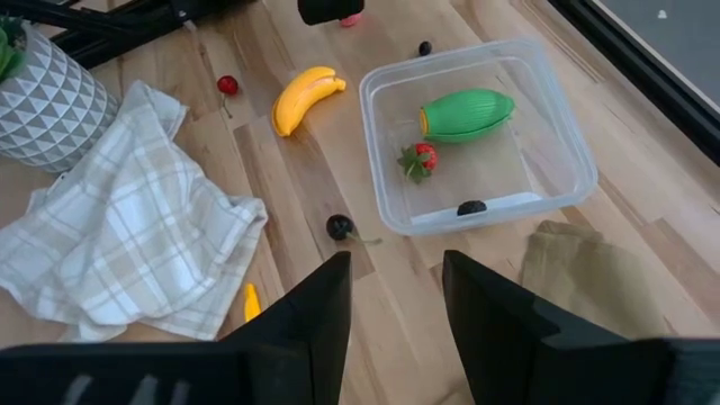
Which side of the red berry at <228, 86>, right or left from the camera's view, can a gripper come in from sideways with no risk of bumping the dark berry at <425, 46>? left
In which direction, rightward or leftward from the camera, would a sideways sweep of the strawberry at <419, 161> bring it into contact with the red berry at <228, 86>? leftward
